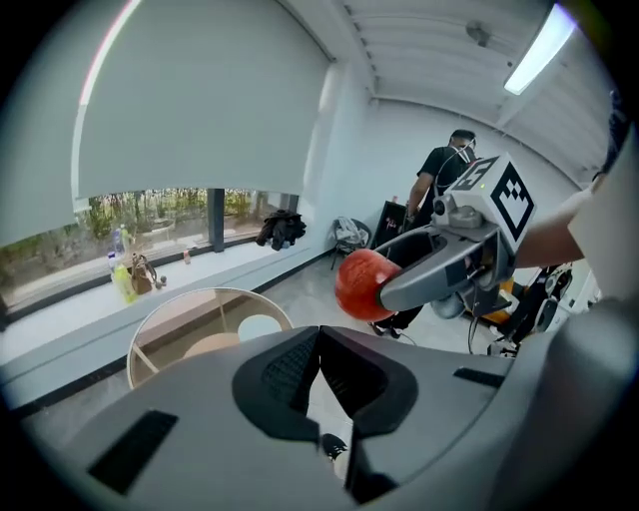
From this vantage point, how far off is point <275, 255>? Approximately 1.40 m
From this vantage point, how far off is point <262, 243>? Approximately 1.46 m
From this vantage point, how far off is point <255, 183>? Approximately 1.14 m
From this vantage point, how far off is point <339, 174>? Approximately 1.96 m
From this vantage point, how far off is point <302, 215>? Approximately 1.75 m
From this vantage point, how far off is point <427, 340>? Approximately 1.24 m
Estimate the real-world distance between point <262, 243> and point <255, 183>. Approximately 0.58 m
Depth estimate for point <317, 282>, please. Approximately 1.85 m
